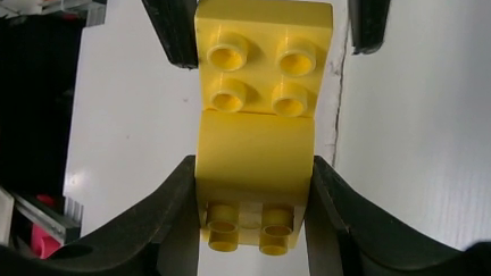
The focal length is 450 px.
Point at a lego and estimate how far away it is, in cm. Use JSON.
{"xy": [260, 114], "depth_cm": 12.2}
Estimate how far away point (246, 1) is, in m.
0.10
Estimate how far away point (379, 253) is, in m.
0.07
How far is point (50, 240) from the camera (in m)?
0.81
